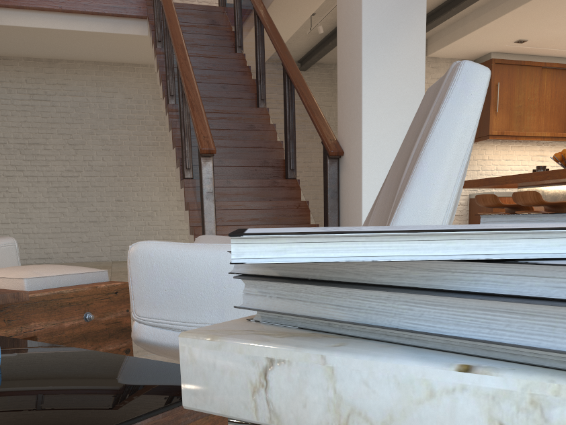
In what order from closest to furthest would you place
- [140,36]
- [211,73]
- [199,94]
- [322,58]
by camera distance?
1. [199,94]
2. [211,73]
3. [140,36]
4. [322,58]

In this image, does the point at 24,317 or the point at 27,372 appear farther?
the point at 24,317

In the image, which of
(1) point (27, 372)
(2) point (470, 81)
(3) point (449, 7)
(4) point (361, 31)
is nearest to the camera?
(1) point (27, 372)

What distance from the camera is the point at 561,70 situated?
29.6 feet

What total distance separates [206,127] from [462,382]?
13.2 ft

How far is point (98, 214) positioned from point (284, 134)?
4.58 meters

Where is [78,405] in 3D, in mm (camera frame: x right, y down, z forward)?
(-267, 249, 741)

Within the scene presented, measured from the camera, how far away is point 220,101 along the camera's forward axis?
6.33 m

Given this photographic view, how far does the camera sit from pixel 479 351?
32 centimetres

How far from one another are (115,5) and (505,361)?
8.16m

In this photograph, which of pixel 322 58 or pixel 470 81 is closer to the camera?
pixel 470 81

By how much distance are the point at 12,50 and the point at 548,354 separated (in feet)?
30.7

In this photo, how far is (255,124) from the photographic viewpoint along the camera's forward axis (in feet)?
19.4

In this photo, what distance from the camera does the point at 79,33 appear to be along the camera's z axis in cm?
786

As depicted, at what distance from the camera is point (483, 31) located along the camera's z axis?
7752 millimetres

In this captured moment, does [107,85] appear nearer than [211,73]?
No

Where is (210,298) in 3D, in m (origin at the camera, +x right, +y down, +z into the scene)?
(-0.17, 0.20, 1.37)

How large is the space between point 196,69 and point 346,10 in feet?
9.54

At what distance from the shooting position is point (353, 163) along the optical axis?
4085 millimetres

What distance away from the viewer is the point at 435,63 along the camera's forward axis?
8886mm

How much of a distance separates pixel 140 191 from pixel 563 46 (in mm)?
6319

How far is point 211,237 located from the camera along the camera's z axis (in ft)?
7.59

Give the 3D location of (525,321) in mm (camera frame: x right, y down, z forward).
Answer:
(124, 55, 292)
